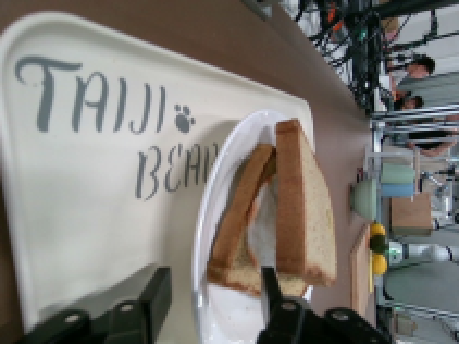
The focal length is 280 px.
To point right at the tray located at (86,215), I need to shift 60 mm left and 45 mm up.
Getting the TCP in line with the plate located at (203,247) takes 8 mm left and 15 mm up.
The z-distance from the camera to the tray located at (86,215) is 133 mm.
